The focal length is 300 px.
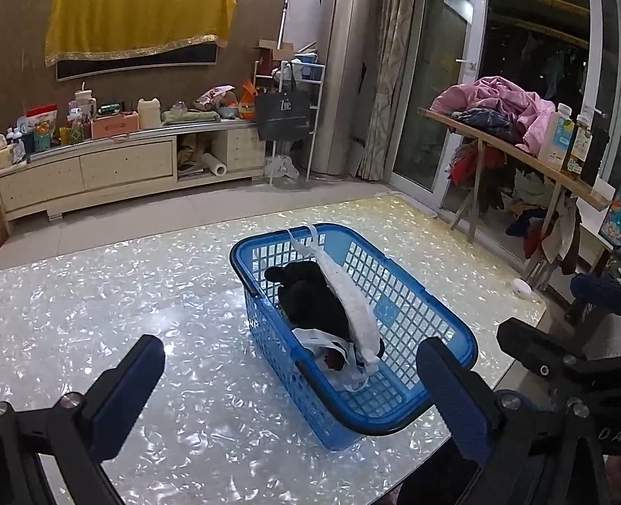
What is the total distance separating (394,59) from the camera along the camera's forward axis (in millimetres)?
1791

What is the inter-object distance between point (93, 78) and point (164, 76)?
18.23 inches

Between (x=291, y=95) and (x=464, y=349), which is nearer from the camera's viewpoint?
(x=464, y=349)

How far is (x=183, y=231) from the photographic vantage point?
1.942ft

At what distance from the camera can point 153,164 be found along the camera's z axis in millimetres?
1474

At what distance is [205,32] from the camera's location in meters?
1.41

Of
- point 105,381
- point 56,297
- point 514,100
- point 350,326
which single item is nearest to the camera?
point 105,381

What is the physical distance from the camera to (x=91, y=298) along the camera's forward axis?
15.42 inches

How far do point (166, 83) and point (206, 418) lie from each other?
1.90 m

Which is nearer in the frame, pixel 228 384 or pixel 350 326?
pixel 350 326

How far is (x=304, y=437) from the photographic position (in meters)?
0.30

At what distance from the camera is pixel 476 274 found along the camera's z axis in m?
0.64

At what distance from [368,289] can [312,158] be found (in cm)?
191.9

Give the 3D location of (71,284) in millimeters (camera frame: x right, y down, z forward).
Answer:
(-425, 58, 404)

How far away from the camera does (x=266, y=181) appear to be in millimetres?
2025

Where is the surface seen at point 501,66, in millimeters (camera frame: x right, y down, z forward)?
(1341, -1250, 1424)

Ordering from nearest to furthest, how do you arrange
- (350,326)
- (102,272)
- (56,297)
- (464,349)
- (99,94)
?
(464,349) < (350,326) < (56,297) < (102,272) < (99,94)

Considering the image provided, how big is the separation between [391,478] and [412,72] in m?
2.45

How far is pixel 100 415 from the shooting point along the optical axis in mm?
57

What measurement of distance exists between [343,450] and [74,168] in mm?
1705

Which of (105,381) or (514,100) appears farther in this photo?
(514,100)

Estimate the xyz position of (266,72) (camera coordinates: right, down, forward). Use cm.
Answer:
(-27.7, -121.1, 172.5)

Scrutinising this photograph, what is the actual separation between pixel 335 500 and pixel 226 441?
13.9 centimetres
